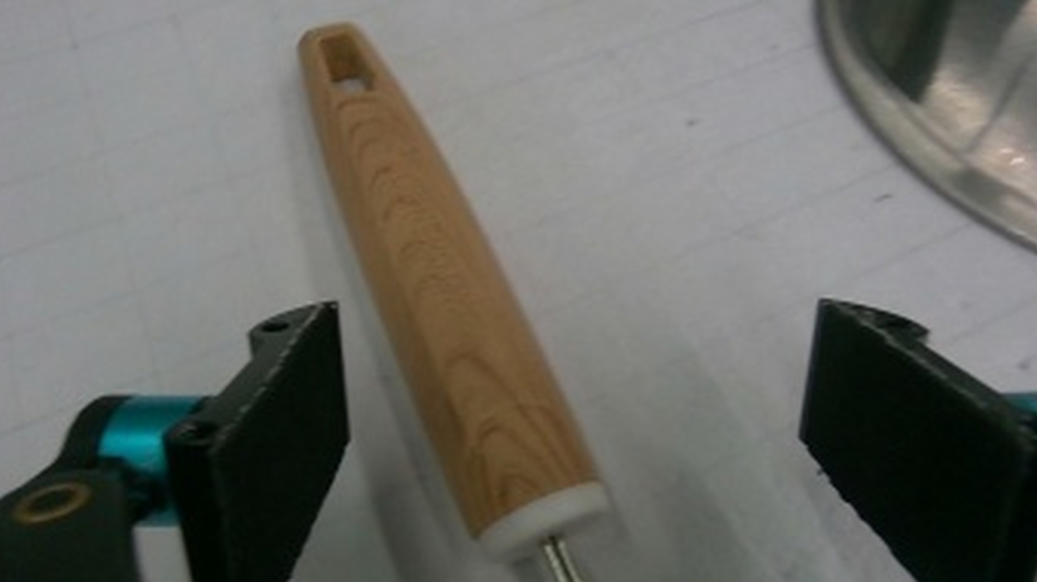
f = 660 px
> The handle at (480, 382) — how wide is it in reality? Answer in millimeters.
21 mm
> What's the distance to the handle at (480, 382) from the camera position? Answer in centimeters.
9.7 cm
